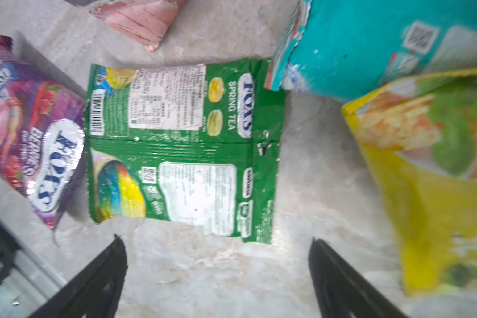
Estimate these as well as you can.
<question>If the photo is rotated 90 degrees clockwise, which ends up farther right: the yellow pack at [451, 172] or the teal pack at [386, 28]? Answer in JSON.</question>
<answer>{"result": "the teal pack"}</answer>
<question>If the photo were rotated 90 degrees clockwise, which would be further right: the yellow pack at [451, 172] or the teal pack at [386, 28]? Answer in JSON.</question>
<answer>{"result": "the teal pack"}</answer>
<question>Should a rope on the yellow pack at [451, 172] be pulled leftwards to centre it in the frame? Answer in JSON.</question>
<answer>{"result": "yes"}</answer>
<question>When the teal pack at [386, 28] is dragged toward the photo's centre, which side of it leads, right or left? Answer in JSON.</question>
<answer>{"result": "left"}</answer>
